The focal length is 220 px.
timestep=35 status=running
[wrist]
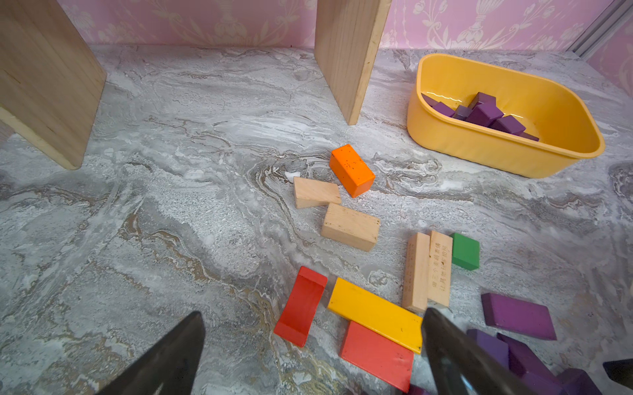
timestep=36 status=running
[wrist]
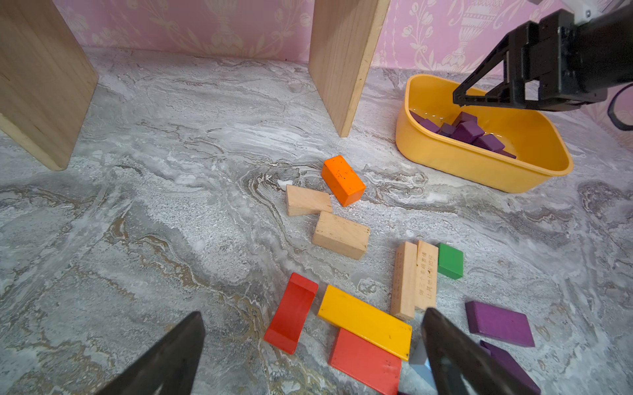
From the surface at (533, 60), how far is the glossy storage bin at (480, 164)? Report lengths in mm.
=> About 143mm
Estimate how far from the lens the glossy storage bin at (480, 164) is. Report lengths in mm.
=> About 319mm
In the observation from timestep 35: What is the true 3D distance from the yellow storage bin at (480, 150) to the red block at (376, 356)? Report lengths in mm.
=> About 286mm
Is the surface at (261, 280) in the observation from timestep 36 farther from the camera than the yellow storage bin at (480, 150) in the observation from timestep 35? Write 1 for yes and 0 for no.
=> 0
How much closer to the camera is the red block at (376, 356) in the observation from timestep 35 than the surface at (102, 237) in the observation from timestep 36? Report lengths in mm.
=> 44mm
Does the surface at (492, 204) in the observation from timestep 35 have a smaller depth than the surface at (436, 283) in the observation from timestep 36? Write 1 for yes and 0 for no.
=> 0
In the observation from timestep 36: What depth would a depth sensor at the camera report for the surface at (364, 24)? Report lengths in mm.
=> About 262mm
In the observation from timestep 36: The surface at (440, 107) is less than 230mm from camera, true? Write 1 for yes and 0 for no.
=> 0
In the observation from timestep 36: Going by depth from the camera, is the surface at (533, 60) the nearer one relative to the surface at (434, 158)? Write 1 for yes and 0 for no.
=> 1
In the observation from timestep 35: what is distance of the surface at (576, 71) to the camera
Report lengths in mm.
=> About 511mm
